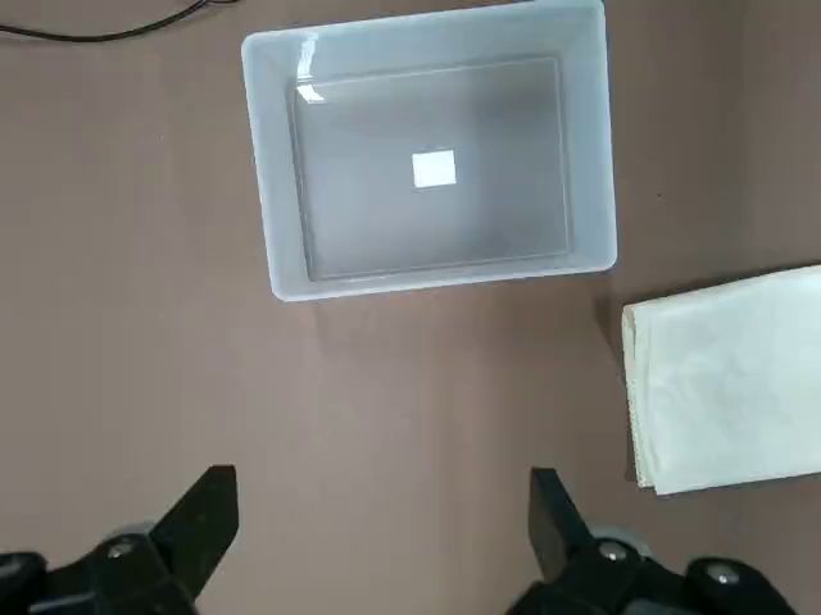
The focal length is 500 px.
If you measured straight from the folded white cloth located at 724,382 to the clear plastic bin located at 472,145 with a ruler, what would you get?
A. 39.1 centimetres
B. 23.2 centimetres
A. 39.1 centimetres
